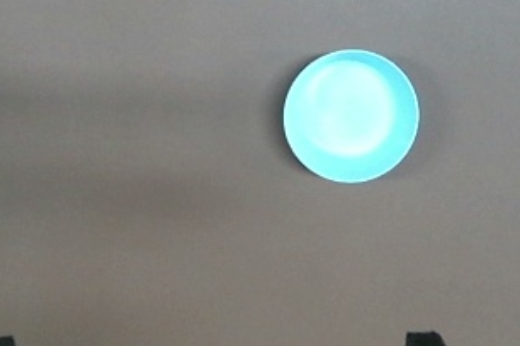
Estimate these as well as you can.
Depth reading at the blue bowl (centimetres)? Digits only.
62.4
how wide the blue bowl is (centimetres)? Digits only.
12.2
